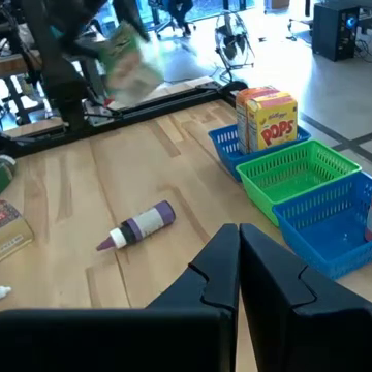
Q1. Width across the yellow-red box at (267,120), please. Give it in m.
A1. Around 0.080 metres

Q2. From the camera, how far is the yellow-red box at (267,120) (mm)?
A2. Around 532 millimetres

